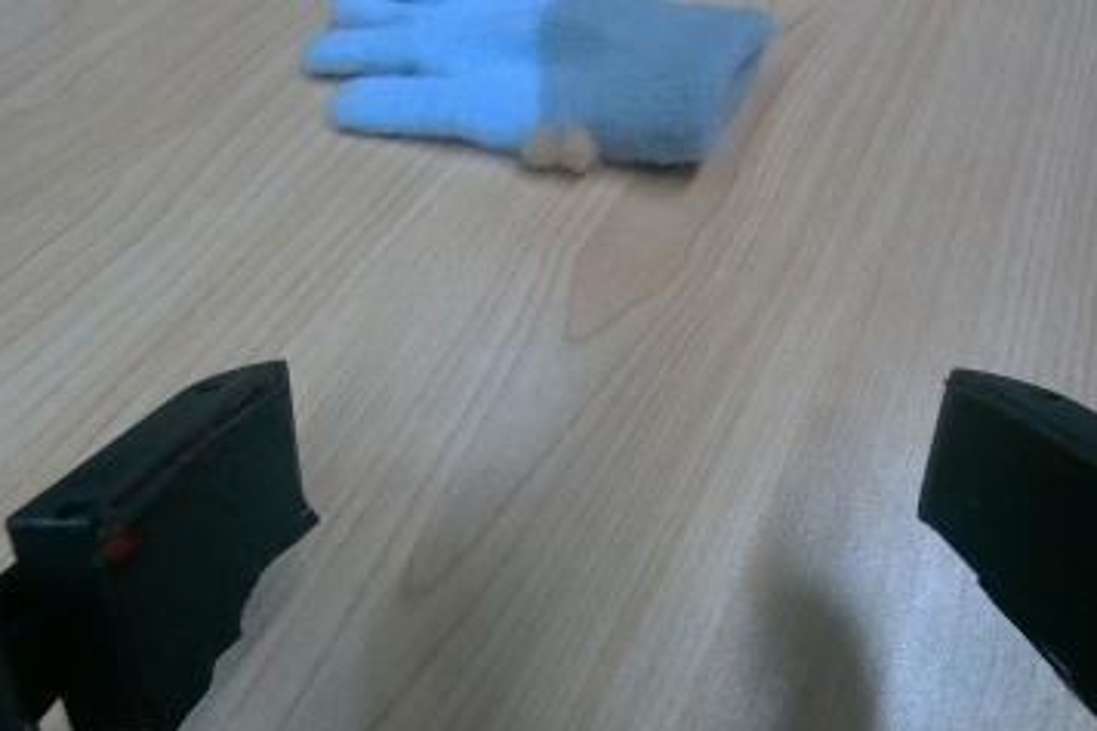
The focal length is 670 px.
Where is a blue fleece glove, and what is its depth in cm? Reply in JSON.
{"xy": [574, 84], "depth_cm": 16.3}
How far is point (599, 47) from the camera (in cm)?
16.8
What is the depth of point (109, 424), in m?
0.13
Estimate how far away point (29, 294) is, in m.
0.15
